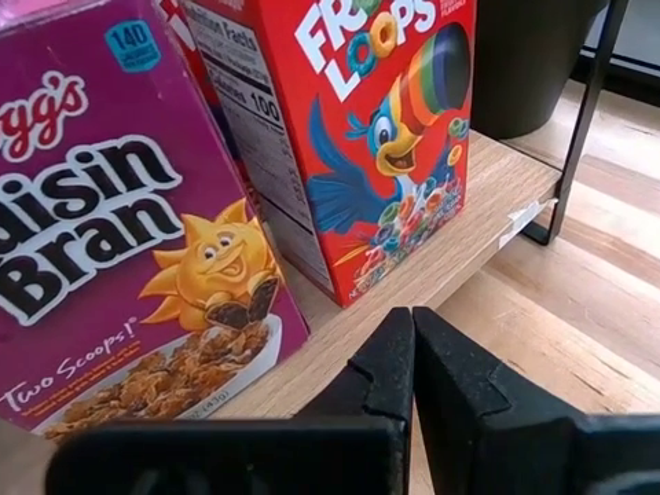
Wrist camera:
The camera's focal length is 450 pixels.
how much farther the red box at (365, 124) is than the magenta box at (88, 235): 2.9 centimeters
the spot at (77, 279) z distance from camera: 9.9 centimeters
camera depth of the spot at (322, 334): 16.6 centimeters
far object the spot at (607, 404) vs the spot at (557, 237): The spot at (557, 237)
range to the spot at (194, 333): 12.6 centimeters
